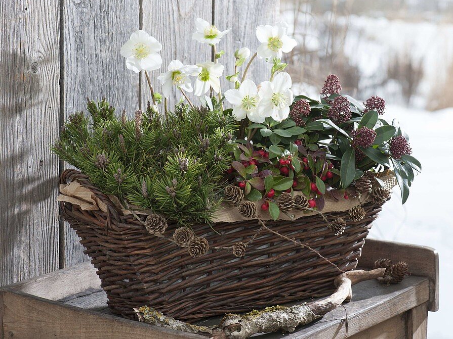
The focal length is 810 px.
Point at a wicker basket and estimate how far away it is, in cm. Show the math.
Location: (211, 272)
Endpoints: (87, 254), (354, 267)
Apparent size = sqrt((354 - 87)**2 + (267 - 254)**2) = 267 px
Real size ~ 38.6 cm
Distance from the camera = focal length * real size / apparent size = 810 * 38.6 / 267 = 117.1 cm
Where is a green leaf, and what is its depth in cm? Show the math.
Location: (348, 167)
Endpoints: (344, 188), (350, 147)
Apparent size = sqrt((350 - 344)**2 + (188 - 147)**2) = 41 px
Real size ~ 6.2 cm
Distance from the camera = focal length * real size / apparent size = 810 * 6.2 / 41 = 122.5 cm
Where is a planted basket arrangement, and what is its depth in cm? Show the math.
Location: (228, 183)
Endpoints: (60, 205), (417, 160)
Apparent size = sqrt((417 - 60)**2 + (205 - 160)**2) = 360 px
Real size ~ 52.5 cm
Distance from the camera = focal length * real size / apparent size = 810 * 52.5 / 360 = 118.1 cm
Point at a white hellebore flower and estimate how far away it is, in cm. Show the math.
Location: (276, 97)
Endpoints: (272, 118), (282, 72)
Apparent size = sqrt((282 - 272)**2 + (118 - 72)**2) = 47 px
Real size ~ 7.0 cm
Distance from the camera = focal length * real size / apparent size = 810 * 7.0 / 47 = 120.6 cm
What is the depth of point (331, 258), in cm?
129.3
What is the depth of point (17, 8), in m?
1.237
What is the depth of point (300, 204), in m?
1.189
